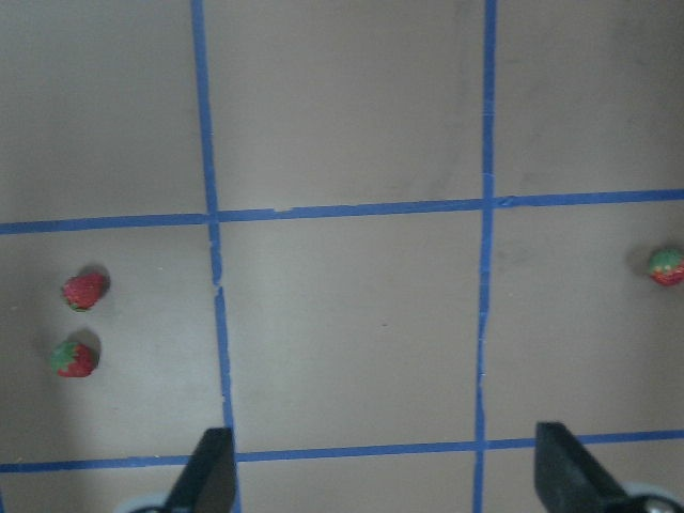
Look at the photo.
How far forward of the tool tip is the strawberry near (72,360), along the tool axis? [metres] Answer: 0.268 metres
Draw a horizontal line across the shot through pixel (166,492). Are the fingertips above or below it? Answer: above
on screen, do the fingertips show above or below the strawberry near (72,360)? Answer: below
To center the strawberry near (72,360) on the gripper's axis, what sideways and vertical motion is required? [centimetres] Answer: 25.4 centimetres left; 6.1 centimetres down
